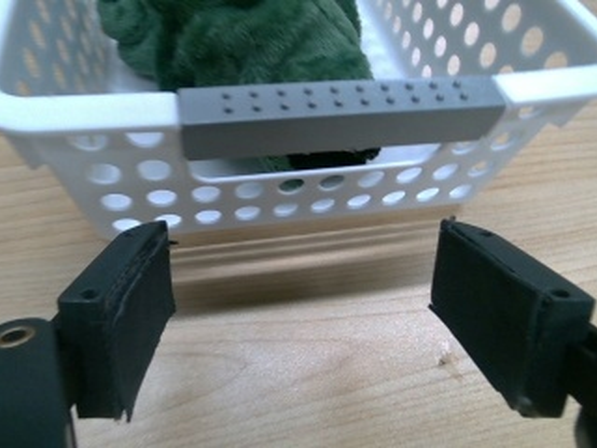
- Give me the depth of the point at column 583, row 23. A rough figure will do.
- About 5 inches from the camera.
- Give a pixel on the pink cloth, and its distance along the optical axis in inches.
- I can't tell, because I don't see any pink cloth.
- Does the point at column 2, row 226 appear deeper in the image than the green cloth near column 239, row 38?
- yes
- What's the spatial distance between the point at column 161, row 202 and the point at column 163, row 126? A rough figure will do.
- It comes to 2 inches.
